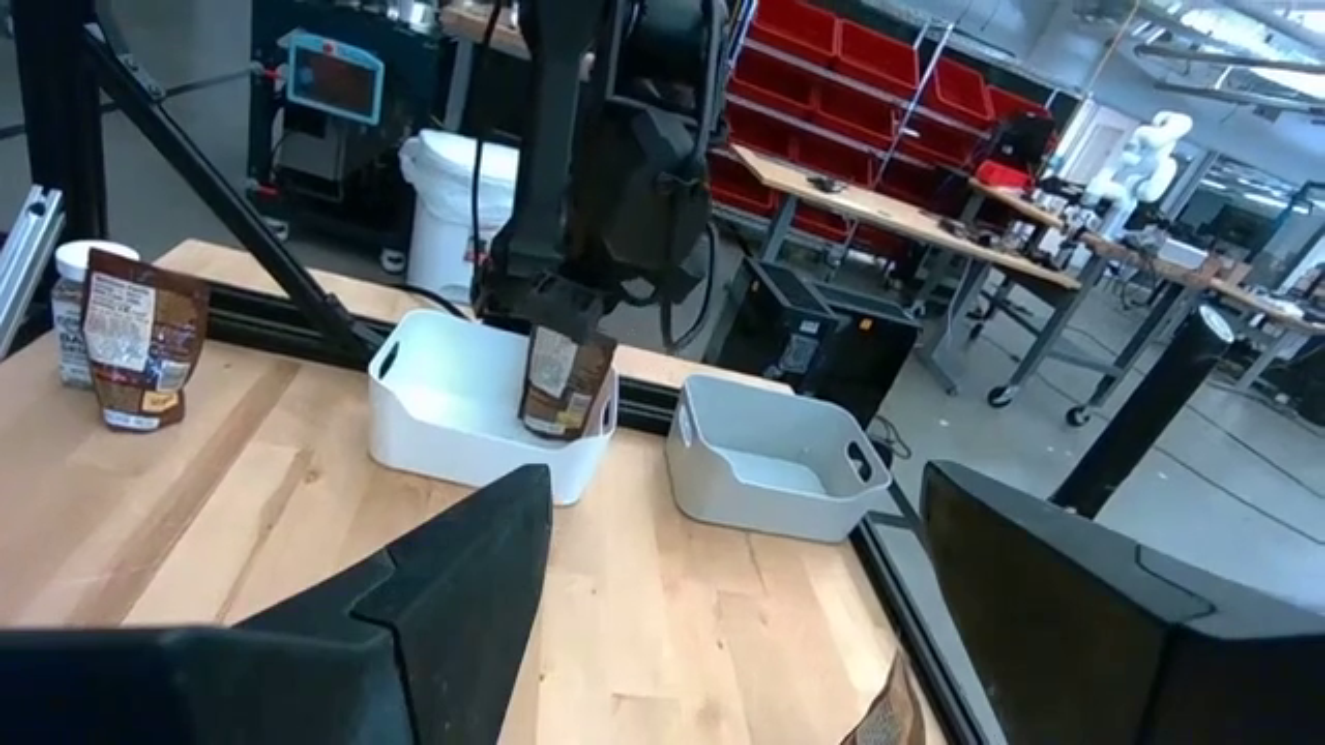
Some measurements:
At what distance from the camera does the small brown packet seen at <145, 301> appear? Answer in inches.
18.1

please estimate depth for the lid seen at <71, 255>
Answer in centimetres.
46.0

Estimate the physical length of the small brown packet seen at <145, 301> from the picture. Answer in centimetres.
12.1

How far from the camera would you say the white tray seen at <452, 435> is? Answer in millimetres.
496

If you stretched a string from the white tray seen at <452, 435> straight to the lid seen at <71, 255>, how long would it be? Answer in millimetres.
287

